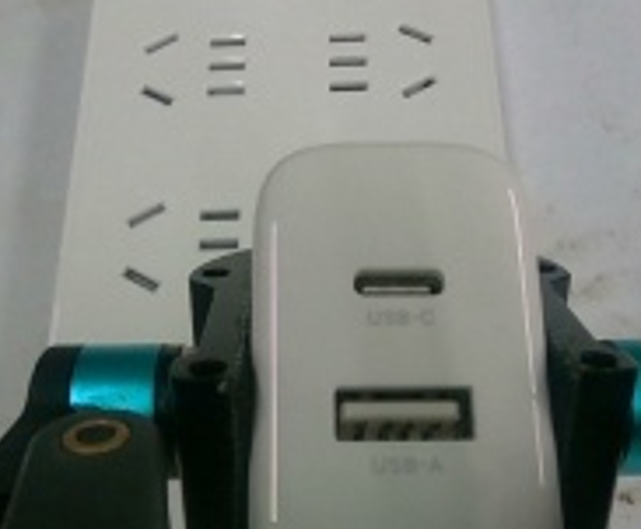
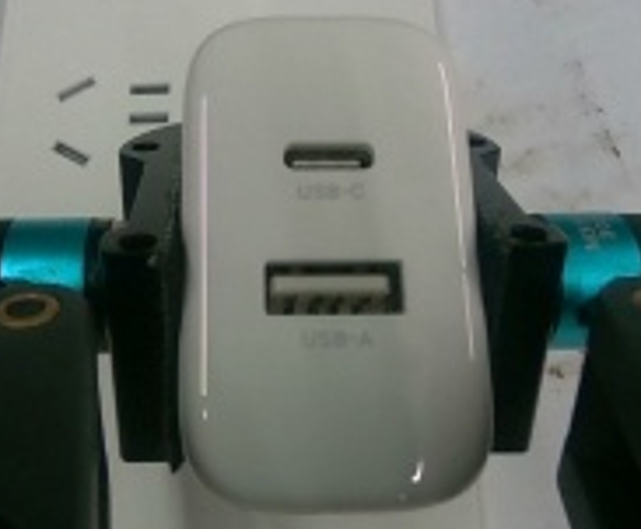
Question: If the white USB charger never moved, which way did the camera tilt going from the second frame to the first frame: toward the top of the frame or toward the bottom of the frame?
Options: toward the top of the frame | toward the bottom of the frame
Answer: toward the top of the frame

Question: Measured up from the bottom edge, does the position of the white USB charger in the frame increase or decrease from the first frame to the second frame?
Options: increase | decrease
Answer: increase

